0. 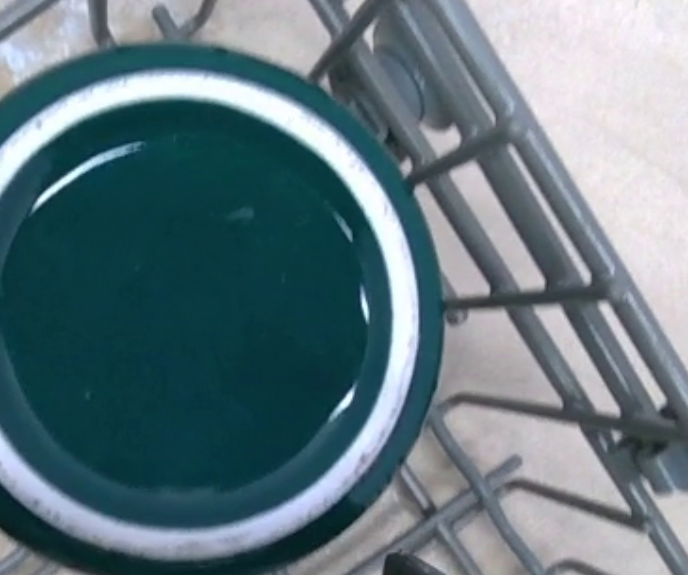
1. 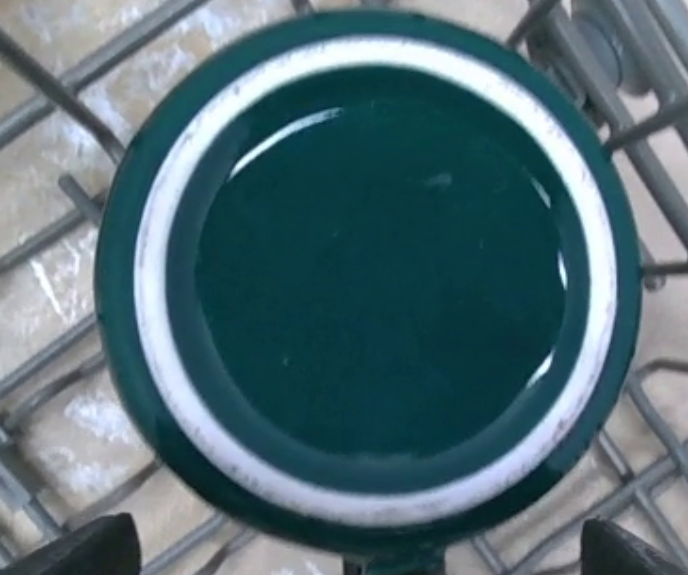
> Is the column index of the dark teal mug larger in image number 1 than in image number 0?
yes
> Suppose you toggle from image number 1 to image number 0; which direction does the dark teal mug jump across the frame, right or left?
left
